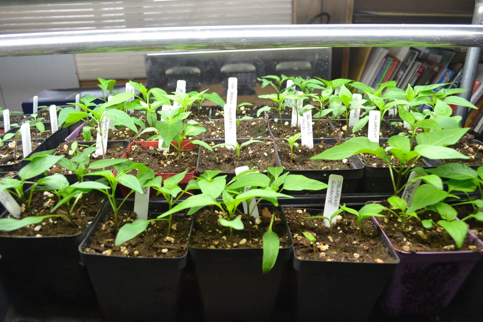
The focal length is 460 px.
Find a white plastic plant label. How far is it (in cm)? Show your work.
Pixel: (333, 198)
Endpoints: (327, 226), (337, 174)
Span in pixels = sqrt((337 - 327)^2 + (226 - 174)^2) = 53 px
Physical span: about 5.2 cm
Distance = focal length * physical span / span in pixels = 460 * 5.2 / 53 = 45.1 cm
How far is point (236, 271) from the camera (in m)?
0.414
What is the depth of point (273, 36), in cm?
43.3
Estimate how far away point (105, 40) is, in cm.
42.8
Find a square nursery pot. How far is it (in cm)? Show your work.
Pixel: (324, 174)
Endpoints: (286, 166), (362, 175)
Span in pixels = sqrt((362 - 286)^2 + (175 - 166)^2) = 77 px
Physical span: about 8.4 cm
Distance = focal length * physical span / span in pixels = 460 * 8.4 / 77 = 50.2 cm
